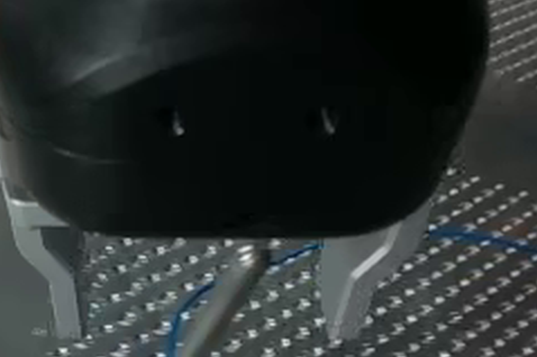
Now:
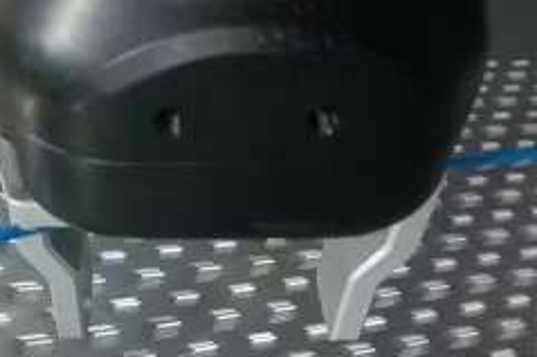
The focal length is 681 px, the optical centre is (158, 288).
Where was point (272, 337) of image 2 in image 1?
[506, 343]
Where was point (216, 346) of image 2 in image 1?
[478, 335]
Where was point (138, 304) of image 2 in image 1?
[446, 301]
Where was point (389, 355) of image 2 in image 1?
out of view
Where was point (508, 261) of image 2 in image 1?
out of view
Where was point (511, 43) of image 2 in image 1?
out of view
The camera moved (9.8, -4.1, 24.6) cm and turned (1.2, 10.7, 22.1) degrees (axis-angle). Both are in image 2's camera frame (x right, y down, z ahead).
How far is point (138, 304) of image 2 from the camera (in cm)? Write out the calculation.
Match in image 1: (446, 301)
Lens distortion: small
Without the rotation = (446, 301) rotated by (-1.2, -10.7, -22.1) degrees = (296, 234)
Shift in x = 296 - 138 = 158 px
Pixels from centre = 296 - 158 = 138 px
Depth = (focal length · move right - pixels from centre · move ahead) / shift = (681 · 9.8 - 138 · 24.6) / 158 = (6673.8 - 3394.8) / 158 = 3279 / 158 = 20.8 cm
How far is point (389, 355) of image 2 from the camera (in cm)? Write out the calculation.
Match in image 1: out of view, so can't triangulate
Depth ≈ 21.8 cm
